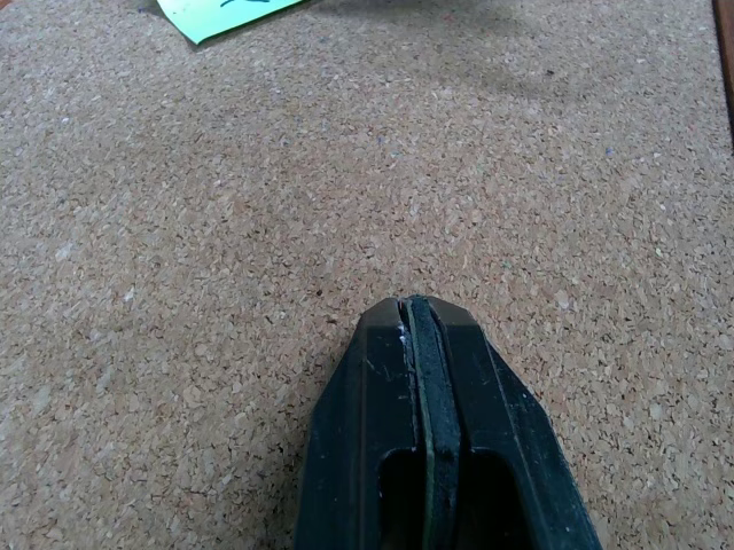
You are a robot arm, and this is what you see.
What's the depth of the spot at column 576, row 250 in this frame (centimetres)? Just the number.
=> 11.5
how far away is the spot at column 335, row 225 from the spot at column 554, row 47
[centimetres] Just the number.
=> 10.5
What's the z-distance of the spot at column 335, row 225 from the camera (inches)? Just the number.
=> 4.7
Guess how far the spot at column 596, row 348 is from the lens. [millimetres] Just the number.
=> 101
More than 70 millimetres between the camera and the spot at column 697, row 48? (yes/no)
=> Yes
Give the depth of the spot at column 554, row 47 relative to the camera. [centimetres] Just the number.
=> 15.5
